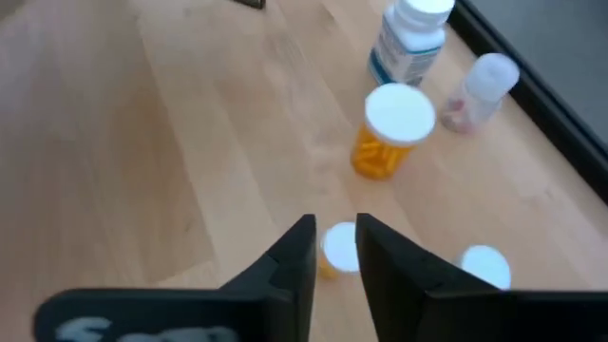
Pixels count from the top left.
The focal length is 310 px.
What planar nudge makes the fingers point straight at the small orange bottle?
Right 0.7 centimetres and down 3.7 centimetres.
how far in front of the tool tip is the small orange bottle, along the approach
3.7 centimetres.
